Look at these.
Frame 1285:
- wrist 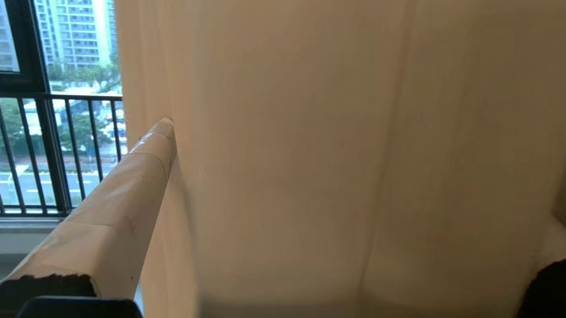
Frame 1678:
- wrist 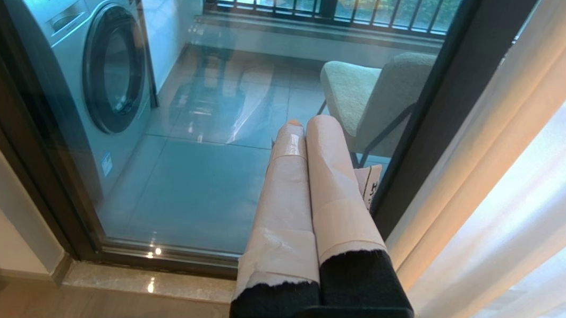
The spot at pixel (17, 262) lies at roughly 1.06 metres from the camera.
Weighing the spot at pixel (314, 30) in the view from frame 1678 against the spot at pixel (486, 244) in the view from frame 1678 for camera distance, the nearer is the spot at pixel (314, 30) in the view from frame 1678.
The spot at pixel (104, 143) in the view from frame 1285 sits 1.87 metres from the camera.
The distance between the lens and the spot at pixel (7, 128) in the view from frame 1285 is 1.79 metres.
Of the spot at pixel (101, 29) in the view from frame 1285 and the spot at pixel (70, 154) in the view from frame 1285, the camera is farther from the spot at pixel (70, 154) in the view from frame 1285.
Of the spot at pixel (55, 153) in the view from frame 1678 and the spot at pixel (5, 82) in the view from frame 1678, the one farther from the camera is the spot at pixel (55, 153) in the view from frame 1678.
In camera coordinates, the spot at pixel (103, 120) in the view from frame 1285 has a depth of 1.82 metres.
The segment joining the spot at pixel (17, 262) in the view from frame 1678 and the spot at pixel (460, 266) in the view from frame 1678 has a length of 1.28 metres.
